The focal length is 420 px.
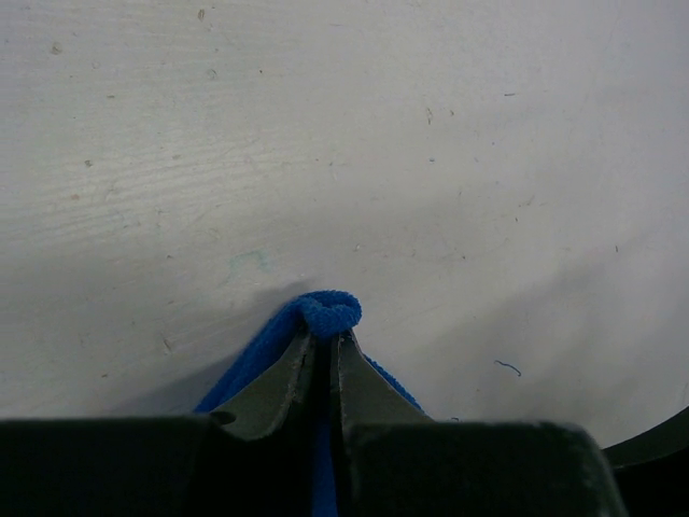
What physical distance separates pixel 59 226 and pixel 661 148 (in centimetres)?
39.8

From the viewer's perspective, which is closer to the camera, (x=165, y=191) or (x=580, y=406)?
(x=165, y=191)

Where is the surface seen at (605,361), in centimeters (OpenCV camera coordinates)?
(17.1, 6.7, 27.9)

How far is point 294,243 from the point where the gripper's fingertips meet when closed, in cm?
3.4

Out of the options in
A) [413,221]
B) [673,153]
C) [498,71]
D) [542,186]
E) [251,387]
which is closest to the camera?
[251,387]

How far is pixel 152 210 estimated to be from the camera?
0.127 m

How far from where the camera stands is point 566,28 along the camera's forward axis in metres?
0.253

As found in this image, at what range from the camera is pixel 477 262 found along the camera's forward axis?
20.8 cm

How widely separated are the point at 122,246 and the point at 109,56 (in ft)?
0.180

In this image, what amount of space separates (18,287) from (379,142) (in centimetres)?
13.1

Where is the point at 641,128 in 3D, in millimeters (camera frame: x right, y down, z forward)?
(215, -99, 308)

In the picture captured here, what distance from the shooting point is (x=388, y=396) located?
0.084 m

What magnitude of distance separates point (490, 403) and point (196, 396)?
14.7 centimetres

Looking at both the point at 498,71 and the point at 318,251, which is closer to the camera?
the point at 318,251

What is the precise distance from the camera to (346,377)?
9.5 centimetres

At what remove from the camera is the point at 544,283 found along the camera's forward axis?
0.239 m

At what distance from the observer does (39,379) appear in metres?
0.111

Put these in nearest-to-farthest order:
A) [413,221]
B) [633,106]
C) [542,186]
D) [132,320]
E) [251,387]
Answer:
[251,387], [132,320], [413,221], [542,186], [633,106]

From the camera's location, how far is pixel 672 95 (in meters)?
0.339

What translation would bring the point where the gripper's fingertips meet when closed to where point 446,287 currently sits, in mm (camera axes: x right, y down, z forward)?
(52, -13, 47)

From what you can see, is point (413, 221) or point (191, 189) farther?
point (413, 221)

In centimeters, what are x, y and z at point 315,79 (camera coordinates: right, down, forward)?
(-1.3, -6.9, 15.8)

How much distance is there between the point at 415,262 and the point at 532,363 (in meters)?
0.104

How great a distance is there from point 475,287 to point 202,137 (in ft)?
0.461

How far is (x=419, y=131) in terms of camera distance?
186 millimetres

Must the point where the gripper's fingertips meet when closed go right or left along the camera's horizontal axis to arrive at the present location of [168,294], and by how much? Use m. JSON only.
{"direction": "left", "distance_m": 0.048}

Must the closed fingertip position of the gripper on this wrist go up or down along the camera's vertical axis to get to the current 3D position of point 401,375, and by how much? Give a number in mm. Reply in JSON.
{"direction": "down", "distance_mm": 24}
